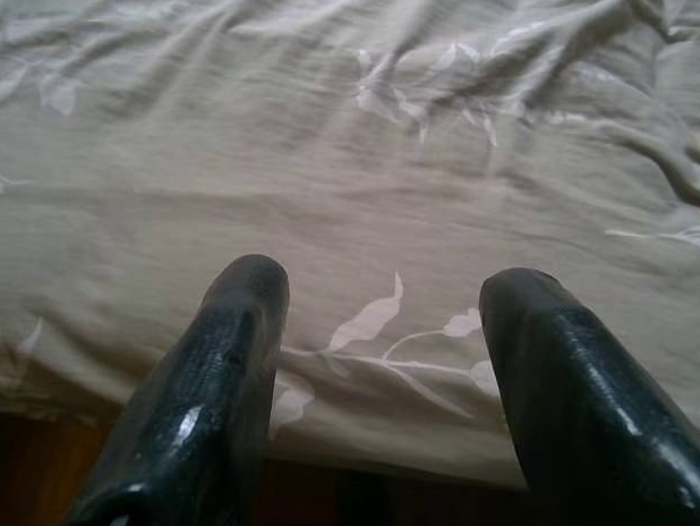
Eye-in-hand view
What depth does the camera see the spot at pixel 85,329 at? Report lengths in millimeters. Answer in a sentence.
The estimated depth of the spot at pixel 85,329 from the camera is 300 mm.
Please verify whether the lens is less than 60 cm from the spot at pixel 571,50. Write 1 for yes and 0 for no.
1
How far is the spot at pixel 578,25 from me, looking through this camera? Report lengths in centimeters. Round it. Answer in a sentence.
From where the picture was taken, the spot at pixel 578,25 is about 37 cm away.
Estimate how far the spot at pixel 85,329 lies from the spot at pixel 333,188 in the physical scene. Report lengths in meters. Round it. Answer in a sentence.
The actual distance between the spot at pixel 333,188 and the spot at pixel 85,329 is close to 0.19 m.
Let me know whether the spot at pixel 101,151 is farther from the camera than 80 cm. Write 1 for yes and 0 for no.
0
